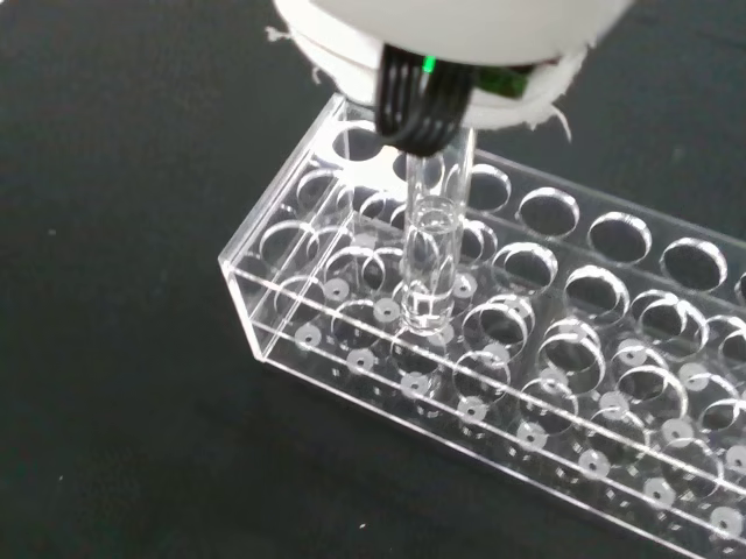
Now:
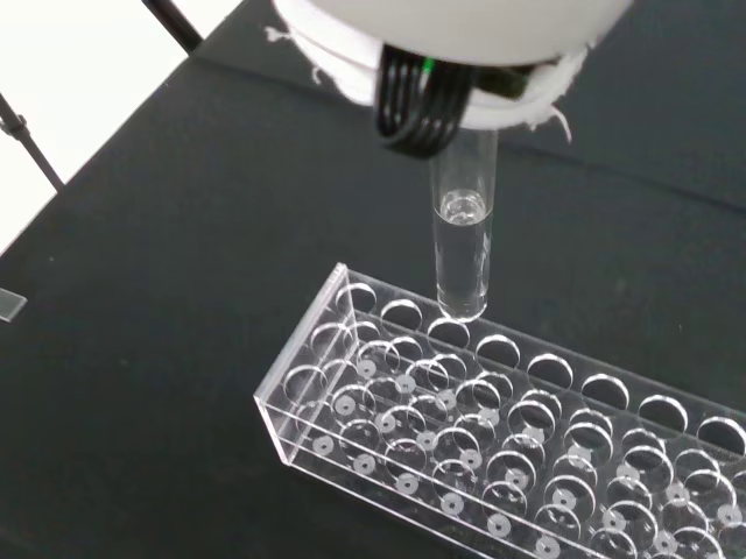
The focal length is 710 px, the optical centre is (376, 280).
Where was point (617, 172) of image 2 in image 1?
[670, 23]
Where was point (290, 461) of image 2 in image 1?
[266, 356]
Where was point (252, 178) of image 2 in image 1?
[217, 16]
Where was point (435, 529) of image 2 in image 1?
[451, 440]
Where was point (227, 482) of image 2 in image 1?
[184, 380]
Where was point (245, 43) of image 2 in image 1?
out of view
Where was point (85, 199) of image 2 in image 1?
[5, 35]
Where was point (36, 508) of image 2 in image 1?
out of view
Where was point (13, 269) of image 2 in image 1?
out of view
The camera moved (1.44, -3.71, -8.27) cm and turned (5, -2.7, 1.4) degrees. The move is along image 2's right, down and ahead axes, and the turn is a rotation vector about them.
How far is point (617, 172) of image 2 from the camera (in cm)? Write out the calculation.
Same point in image 1: (670, 23)
Lens distortion: small
Corrected for the turn = (670, 23) rotated by (-5, 2.7, -1.4) degrees = (696, 79)
Disparity in y = 79 - 172 = -93 px
Pixels from centre = 79 - 280 = -201 px
Depth = (focal length * move down - pixels from centre * move ahead) / disparity = (710 * (-3.71) - (-201) * (-8.27)) / (-93) = (-2634.1 - 1662.27) / (-93) = -4296.37 / (-93) = 46.2 cm
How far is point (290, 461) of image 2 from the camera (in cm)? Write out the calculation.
Same point in image 1: (266, 356)
Lens distortion: small
Corrected for the turn = (266, 356) rotated by (-5, 2.7, -1.4) degrees = (301, 421)
Disparity in y = 421 - 461 = -40 px
Pixels from centre = 421 - 280 = 141 px
Depth = (focal length * move down - pixels from centre * move ahead) / disparity = (710 * (-3.71) - 141 * (-8.27)) / (-40) = (-2634.1 - (-1166.07)) / (-40) = -1468.03 / (-40) = 36.7 cm
